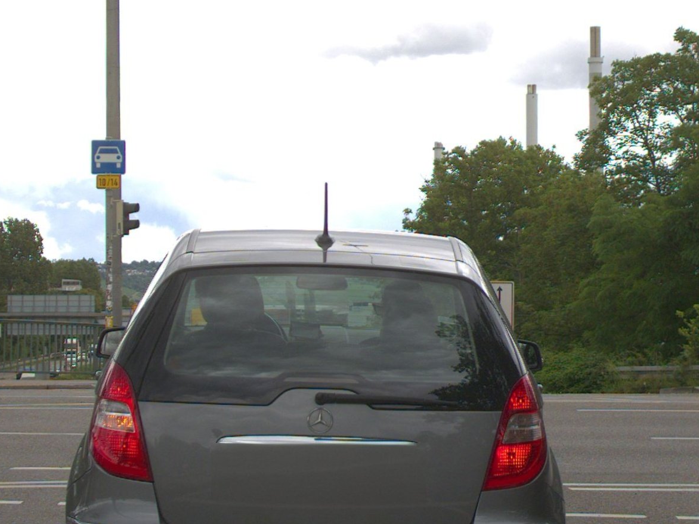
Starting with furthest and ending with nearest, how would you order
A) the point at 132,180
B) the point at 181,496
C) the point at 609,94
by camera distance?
the point at 609,94 > the point at 132,180 > the point at 181,496

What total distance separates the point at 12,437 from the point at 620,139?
51.0 metres

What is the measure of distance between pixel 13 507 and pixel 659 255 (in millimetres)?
42613

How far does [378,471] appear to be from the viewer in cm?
652

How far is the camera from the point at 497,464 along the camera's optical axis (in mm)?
6573

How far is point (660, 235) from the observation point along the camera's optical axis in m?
52.8

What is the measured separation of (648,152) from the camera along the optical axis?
6636 cm

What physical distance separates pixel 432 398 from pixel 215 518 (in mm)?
937

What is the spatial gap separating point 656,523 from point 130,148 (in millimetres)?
25007

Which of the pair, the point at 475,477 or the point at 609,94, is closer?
the point at 475,477

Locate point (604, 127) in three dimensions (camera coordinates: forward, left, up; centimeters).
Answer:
(6755, -845, 442)

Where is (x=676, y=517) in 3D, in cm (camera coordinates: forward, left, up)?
(1183, -190, -147)

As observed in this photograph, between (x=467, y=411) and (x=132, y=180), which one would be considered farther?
(x=132, y=180)

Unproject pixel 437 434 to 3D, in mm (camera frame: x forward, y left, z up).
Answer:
(6592, -283, -553)

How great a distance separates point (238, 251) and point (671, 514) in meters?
5.70

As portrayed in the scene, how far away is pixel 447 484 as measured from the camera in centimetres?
662

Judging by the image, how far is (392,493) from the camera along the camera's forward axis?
6.57 metres

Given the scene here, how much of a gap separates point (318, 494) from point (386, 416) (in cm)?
33

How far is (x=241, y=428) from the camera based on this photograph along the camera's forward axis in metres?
6.54

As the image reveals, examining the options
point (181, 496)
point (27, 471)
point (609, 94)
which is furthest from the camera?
point (609, 94)

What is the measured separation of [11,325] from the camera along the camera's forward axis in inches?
1340

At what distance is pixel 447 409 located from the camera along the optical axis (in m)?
6.68

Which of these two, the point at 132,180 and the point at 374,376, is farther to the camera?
the point at 132,180
